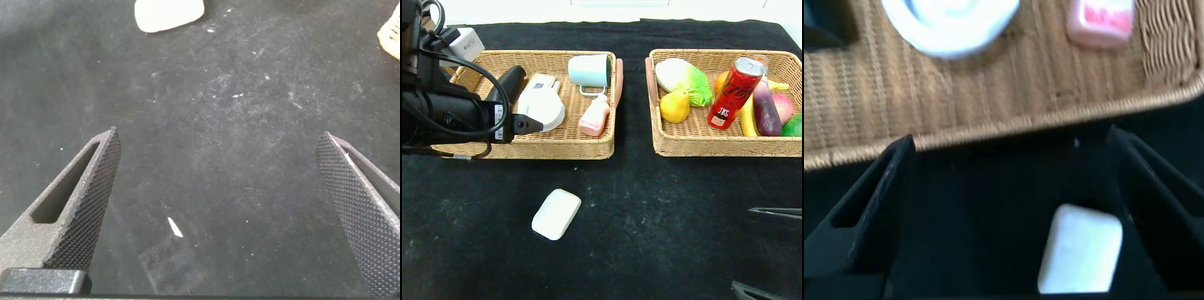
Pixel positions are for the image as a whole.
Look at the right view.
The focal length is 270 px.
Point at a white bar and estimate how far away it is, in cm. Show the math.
Position in the image: (1080, 249)
Edges: (1045, 246), (1117, 263)
Span in the image = sqrt((1117 - 1045)^2 + (263 - 246)^2) = 74 px
Real span: about 6.3 cm
Depth = focal length * real span / span in the image = 270 * 6.3 / 74 = 23.0 cm
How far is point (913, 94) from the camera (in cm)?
23.1
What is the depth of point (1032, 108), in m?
0.241
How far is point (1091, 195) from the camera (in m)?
0.253
